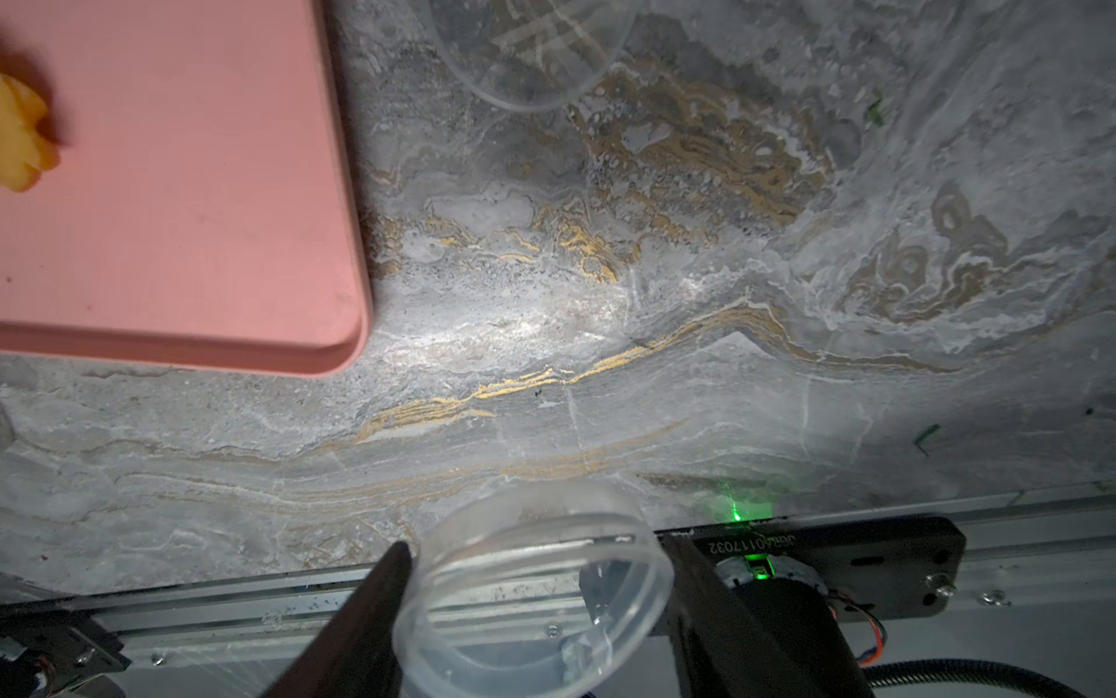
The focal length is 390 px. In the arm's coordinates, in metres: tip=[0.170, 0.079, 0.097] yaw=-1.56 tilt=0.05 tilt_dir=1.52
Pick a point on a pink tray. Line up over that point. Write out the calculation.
Pink tray: at (180, 250)
Spot straight below the gripper: (554, 364)
Error right in the image: about -0.159 m
Error up in the image: about 0.046 m
Image right, in the arm's axes = (cos(yaw), sin(yaw)) = (cos(-1.56), sin(-1.56)) = (0.011, -1.000)
Image up, in the arm's axes = (-sin(yaw), cos(yaw)) = (1.000, 0.011)
Move = error right * image right + error up * image up = -0.159 * (0.011, -1.000) + 0.046 * (1.000, 0.011) = (0.044, 0.160) m
New position = tip + move = (0.170, 0.079) + (0.044, 0.160) = (0.214, 0.239) m
Distance to move = sqrt(0.044^2 + 0.160^2) = 0.166 m
Lined up before moving (within 0.02 m)? 0.166 >= 0.02, so no
